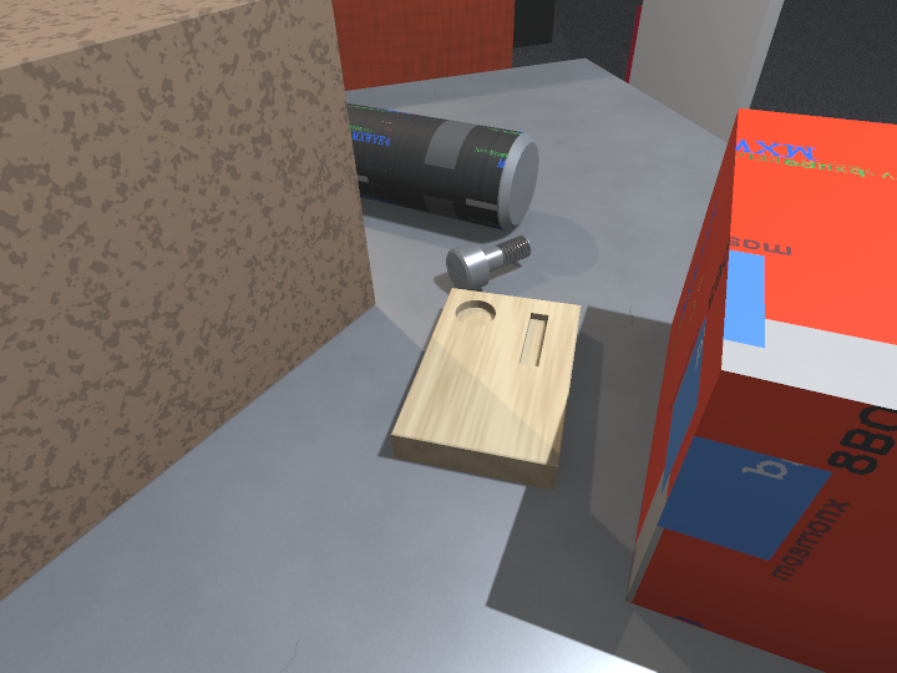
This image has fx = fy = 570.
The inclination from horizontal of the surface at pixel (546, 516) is 0°.
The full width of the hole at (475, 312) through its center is 18 millimetres.
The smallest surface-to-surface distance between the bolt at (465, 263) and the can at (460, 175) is 16 millimetres.
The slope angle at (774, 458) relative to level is 90°.
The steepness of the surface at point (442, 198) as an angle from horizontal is 81°.
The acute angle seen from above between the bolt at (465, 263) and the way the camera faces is 60°.
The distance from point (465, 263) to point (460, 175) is 58 millimetres.
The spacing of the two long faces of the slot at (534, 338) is 8 millimetres.
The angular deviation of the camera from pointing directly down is 48°.
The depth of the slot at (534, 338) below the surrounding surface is 4 millimetres.
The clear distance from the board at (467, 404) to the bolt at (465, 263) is 9 millimetres.
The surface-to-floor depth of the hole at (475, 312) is 4 millimetres.
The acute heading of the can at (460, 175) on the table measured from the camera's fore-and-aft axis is 62°.
